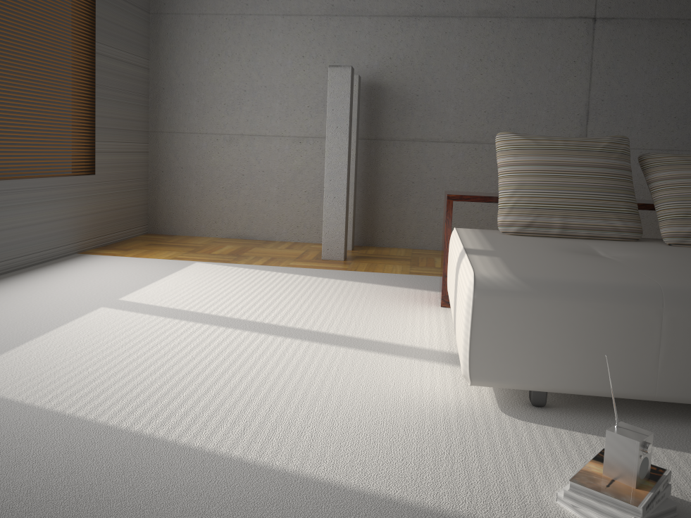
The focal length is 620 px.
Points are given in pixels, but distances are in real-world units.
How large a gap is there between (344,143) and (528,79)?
2033 millimetres

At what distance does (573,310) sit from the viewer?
2294 mm

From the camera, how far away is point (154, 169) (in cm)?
655

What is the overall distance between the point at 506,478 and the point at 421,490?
0.90ft

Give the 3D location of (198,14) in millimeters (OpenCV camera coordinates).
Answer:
(-1515, -2514, 6221)

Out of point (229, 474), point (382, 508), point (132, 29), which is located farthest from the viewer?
point (132, 29)

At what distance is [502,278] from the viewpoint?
2.35 meters

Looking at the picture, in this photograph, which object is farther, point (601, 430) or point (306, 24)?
point (306, 24)

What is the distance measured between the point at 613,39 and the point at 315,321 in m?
4.27

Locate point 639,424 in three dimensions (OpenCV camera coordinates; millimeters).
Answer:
(1076, 605, 2343)

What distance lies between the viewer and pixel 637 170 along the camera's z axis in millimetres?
5951

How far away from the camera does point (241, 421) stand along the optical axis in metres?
2.23

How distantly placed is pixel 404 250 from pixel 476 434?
13.4ft

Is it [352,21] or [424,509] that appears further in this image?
[352,21]

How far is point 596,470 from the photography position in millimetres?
1792

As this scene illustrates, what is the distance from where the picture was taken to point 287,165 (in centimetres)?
636

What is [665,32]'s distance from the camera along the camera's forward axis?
571 cm

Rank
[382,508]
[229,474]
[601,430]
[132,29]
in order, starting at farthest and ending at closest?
[132,29] → [601,430] → [229,474] → [382,508]

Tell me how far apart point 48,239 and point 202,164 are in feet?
6.49

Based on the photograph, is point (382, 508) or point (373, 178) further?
point (373, 178)

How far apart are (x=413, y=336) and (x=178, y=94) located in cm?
428

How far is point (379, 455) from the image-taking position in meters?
2.03

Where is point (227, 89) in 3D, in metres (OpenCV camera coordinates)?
(-1.22, -1.75, 6.31)
